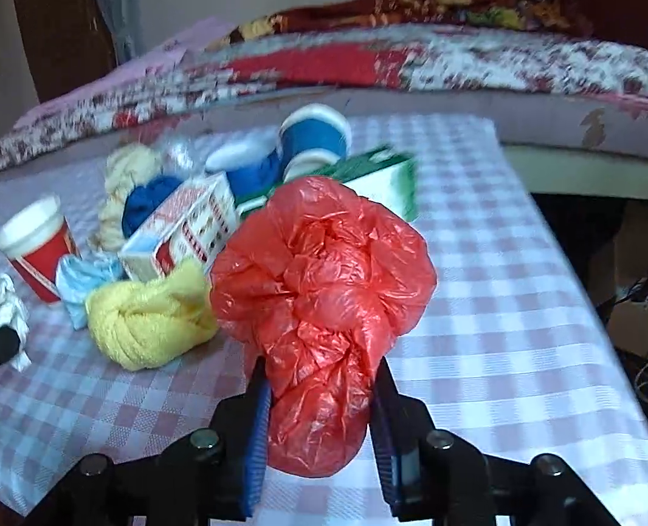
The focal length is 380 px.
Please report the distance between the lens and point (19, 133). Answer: 0.679 meters.
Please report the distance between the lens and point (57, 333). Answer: 0.243 meters.
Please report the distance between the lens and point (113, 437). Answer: 0.170 meters.
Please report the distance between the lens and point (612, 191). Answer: 0.591 meters.
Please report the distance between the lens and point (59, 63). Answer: 1.789 meters.
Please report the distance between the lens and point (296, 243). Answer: 0.122 meters.
